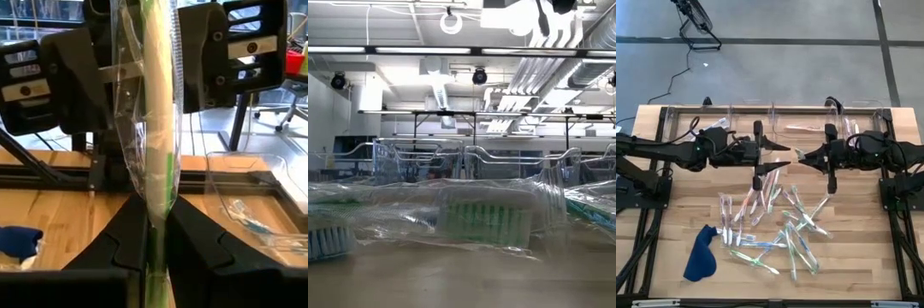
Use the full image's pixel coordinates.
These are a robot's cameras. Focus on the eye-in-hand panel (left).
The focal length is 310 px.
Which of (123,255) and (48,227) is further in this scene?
(48,227)

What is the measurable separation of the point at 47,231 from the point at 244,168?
1.627 ft

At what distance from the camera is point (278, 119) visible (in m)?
3.685

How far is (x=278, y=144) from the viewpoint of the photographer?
3.182 metres

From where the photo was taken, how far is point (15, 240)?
492mm

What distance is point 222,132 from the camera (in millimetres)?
3202

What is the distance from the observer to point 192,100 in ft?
0.574

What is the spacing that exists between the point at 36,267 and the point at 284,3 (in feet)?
1.560

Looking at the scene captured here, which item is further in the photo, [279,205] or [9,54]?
[279,205]

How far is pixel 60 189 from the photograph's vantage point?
67.1 cm

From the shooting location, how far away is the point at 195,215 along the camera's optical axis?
8.5cm

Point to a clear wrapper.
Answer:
(153,113)

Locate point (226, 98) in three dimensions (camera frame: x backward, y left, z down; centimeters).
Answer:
(-19.8, -4.5, -3.5)

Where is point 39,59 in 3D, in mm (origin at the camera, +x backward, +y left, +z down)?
(-184, 71, -58)

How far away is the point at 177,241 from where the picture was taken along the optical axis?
0.259ft

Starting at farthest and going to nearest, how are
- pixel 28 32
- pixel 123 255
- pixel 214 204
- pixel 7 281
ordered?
pixel 28 32 → pixel 214 204 → pixel 123 255 → pixel 7 281

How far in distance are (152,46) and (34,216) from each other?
577 mm

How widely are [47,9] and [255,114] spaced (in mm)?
2670
